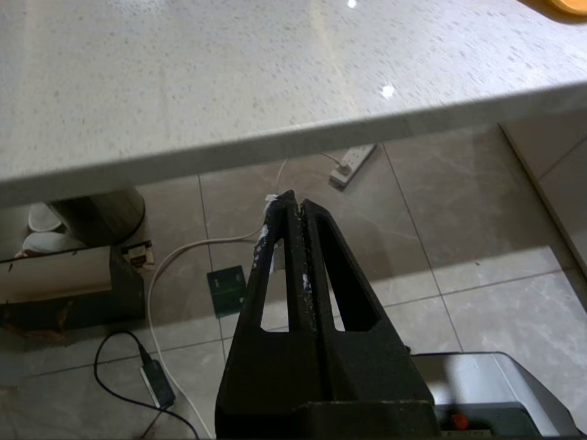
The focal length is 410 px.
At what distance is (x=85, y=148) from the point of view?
0.930 feet

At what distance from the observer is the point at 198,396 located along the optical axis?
3.188 ft

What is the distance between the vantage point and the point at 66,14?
0.339 m

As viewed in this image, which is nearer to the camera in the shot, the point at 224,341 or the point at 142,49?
the point at 142,49

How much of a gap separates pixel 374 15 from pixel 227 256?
859mm

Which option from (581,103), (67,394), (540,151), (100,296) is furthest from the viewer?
(540,151)

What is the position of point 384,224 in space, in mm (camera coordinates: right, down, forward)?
(256, 14, 1187)

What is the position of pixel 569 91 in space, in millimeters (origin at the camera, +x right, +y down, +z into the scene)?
(220, -103, 343)

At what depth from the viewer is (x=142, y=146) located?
286mm

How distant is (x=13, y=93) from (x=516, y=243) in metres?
1.234

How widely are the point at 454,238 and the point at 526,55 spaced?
2.949 ft

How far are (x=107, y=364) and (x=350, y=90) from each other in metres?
0.967

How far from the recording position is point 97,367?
3.234ft

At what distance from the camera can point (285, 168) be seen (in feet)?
4.109

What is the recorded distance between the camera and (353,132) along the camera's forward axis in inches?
12.53

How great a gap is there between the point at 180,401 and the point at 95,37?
0.877 meters

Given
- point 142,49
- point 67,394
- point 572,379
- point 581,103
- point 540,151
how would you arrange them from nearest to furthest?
point 142,49, point 581,103, point 67,394, point 572,379, point 540,151

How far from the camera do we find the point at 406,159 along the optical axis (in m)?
1.287

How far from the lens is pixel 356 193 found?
1225mm

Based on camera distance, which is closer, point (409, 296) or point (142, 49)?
point (142, 49)

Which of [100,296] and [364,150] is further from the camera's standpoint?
[364,150]

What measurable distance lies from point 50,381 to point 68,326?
0.487ft

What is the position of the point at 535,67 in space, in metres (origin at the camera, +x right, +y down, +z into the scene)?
(0.192, -0.122, 0.340)
